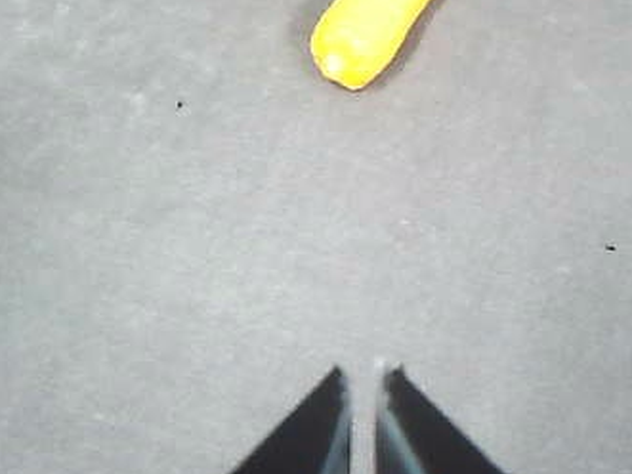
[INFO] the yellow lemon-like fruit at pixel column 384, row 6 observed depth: 47.4 cm
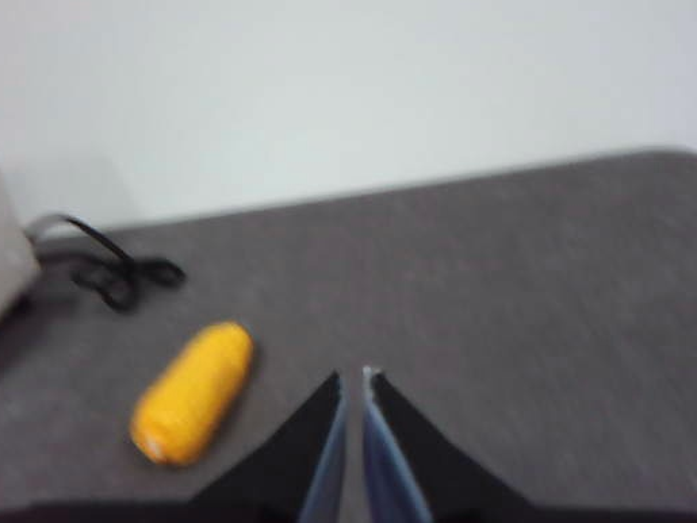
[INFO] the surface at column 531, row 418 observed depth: 37.8 cm
